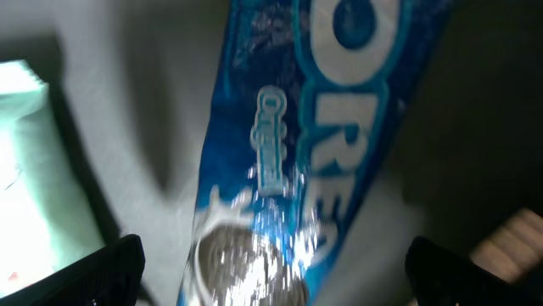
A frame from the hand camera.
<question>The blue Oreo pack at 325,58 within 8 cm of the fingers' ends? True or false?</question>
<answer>true</answer>
